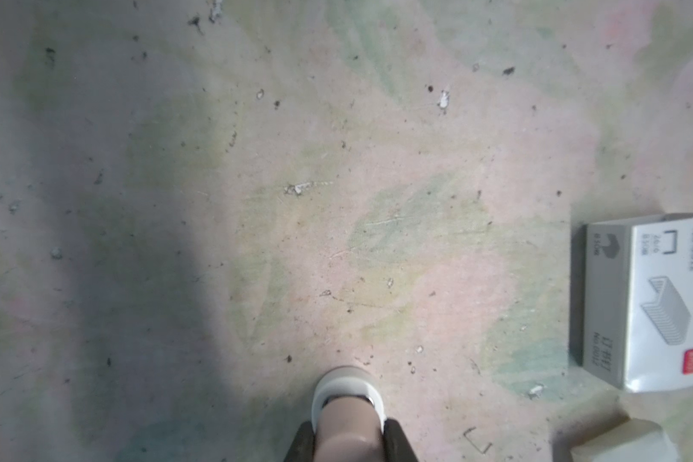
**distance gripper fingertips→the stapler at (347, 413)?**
0.5 inches

